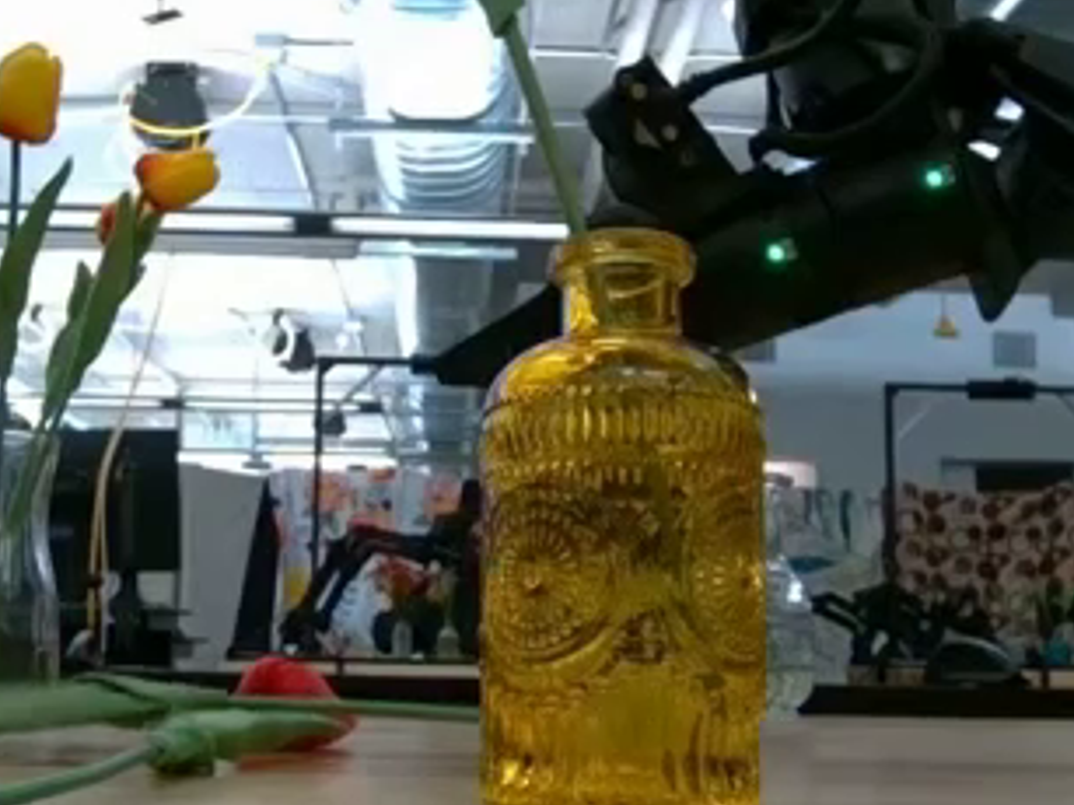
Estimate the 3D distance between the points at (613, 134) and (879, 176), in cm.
9.6
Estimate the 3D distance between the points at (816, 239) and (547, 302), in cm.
9.8
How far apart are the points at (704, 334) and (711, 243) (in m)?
0.033
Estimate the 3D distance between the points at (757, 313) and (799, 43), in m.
0.100
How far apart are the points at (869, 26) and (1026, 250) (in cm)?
9.7
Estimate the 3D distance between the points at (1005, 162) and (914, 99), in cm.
4.2
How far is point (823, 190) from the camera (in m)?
0.408
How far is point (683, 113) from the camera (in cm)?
39.5
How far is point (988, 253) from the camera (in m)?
0.401
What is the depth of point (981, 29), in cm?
39.0
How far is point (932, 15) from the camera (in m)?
0.421
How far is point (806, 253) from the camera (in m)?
0.409
